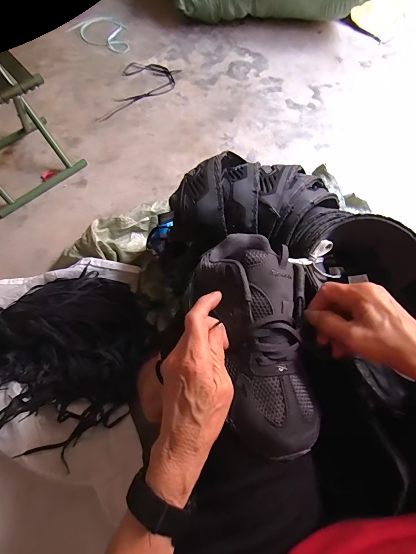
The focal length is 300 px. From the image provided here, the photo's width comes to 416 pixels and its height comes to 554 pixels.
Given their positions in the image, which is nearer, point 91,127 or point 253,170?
point 253,170

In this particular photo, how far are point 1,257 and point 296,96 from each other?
1.145m

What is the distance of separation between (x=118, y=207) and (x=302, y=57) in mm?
1001

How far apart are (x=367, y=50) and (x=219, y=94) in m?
0.662

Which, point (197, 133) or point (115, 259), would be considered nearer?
point (115, 259)

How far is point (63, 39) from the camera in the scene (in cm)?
118.7

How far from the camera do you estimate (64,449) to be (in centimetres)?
64.4

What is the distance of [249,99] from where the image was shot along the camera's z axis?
1120mm

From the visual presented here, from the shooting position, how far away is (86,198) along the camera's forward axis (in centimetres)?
94.7

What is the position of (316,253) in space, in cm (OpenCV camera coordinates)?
(14.4, -3.1, 39.6)

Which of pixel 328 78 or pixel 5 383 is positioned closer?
pixel 5 383

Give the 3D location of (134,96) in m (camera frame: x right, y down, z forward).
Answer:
(-0.271, -0.667, 1.101)

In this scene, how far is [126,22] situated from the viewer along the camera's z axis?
1.264 meters

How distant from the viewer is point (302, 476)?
0.306 meters

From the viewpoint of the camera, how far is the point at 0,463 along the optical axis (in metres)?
0.665

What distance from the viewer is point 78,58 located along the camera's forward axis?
1.155m

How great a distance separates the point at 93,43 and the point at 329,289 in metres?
1.432

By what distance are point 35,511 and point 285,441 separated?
663mm

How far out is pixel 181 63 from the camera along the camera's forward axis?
46.18 inches

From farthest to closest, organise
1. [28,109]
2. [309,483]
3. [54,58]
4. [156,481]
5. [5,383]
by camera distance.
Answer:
[54,58]
[28,109]
[5,383]
[309,483]
[156,481]

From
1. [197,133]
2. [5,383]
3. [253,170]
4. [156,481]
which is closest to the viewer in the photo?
[156,481]

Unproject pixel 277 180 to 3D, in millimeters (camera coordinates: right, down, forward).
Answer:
(108, -150, 463)

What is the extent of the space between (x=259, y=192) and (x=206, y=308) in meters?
0.247
